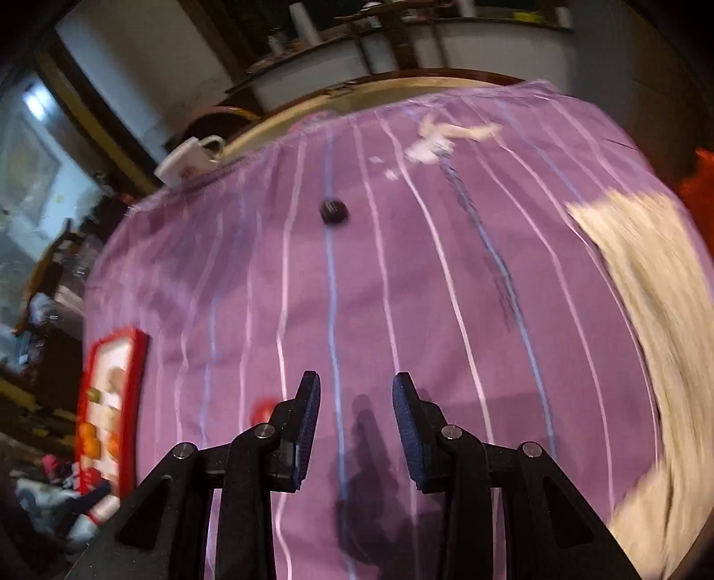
Q1. what is distance of point <230, 378> to the camera
Reply in plain English.
A1. From the viewpoint of this photo, point <230, 378> is 21.2 cm away.

Q2. Going by depth from the camera, is point <472, 306> the nearer one relative to point <174, 121>? Write 1 for yes and 0 for no.
A2. 1

Q3. Give the depth of point <427, 80> relative to the camera. Reply in plain English.
A3. Point <427, 80> sits 46.9 cm from the camera.

Q4. Depth check: which is nearer the camera, point <224, 419> or point <519, 360>? Reply in plain English.
A4. Point <224, 419> and point <519, 360> differ in depth, and the closer of them is point <519, 360>.

Q5. Quick one: depth of point <264, 216>? Reply in plain English.
A5. Point <264, 216> sits 28.7 cm from the camera.

